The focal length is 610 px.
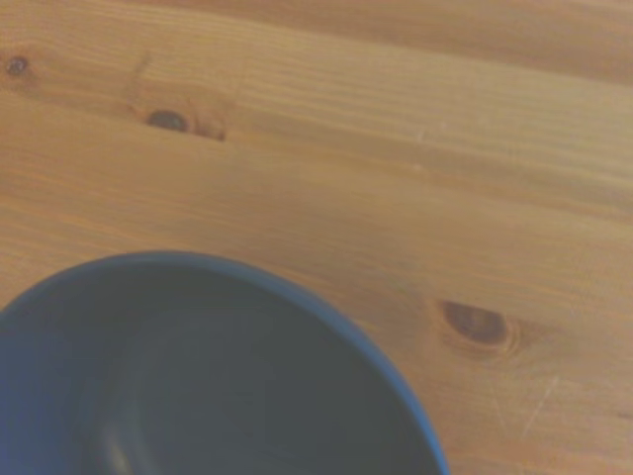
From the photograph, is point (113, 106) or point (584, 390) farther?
point (113, 106)

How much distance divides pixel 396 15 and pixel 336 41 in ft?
0.092

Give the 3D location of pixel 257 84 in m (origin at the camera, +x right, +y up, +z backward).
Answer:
(-0.025, 0.070, -0.272)

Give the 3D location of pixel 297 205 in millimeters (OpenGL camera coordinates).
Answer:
(-8, 15, -260)

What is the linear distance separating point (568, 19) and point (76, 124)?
0.220 m

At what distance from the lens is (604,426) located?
0.231 metres

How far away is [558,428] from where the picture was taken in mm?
233

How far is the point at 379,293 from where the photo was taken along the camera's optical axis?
25.0 centimetres

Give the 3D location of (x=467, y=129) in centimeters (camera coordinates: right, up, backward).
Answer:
(6.4, 4.7, -25.7)

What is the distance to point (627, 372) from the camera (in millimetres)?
233

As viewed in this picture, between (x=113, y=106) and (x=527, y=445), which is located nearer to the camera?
(x=527, y=445)

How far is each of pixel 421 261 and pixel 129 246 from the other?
12.6cm

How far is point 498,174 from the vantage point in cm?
25.2

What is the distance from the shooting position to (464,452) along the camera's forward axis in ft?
0.776

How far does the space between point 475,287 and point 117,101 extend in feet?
0.584

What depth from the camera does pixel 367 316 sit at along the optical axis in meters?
0.249

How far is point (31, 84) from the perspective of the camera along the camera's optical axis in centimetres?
28.5

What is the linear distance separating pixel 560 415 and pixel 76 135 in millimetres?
236

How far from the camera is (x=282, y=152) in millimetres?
265

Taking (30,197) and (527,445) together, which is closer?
(527,445)
